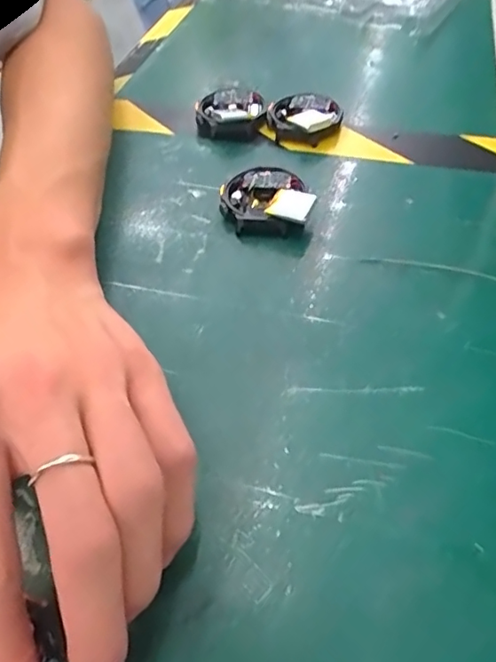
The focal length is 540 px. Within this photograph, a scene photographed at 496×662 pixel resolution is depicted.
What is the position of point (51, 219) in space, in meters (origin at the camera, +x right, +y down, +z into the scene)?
(-0.090, -0.051, 0.241)

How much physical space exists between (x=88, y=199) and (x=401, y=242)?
165 millimetres

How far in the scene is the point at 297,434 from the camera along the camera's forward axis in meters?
0.219

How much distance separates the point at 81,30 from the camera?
1.124 feet

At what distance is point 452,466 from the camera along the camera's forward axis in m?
0.209

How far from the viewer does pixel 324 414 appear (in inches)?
8.89

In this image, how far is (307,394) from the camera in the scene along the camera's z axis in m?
0.231

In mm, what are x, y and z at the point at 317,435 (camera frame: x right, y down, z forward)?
(27, 41, 218)

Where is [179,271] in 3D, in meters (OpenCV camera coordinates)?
(-0.036, -0.031, 0.278)

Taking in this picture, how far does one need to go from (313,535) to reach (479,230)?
19.0 centimetres

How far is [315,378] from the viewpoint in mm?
236

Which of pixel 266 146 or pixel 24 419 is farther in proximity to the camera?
pixel 266 146

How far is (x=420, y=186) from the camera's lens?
31.5 cm

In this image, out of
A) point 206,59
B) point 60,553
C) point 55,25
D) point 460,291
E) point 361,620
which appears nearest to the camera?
point 60,553

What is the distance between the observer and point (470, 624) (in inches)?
7.02

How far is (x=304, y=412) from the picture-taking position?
22.6cm

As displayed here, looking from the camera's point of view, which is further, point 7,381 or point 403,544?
point 403,544

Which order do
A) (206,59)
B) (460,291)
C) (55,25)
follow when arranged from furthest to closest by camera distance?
(206,59) > (55,25) > (460,291)

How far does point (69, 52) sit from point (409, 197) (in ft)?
0.749

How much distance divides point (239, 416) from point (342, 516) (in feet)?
0.181

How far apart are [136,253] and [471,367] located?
0.571 ft

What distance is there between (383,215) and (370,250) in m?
0.032

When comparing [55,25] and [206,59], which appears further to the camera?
[206,59]
